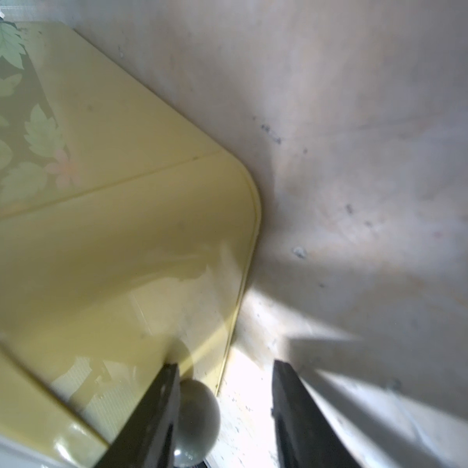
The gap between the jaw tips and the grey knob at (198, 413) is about 16mm.
